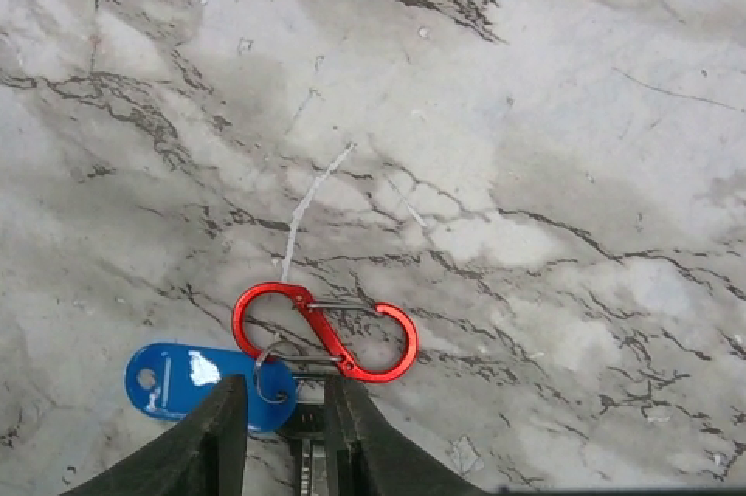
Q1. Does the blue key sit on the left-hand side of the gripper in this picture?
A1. yes

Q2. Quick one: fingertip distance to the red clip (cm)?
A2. 2.9 cm

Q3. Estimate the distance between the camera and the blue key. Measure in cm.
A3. 17.3 cm

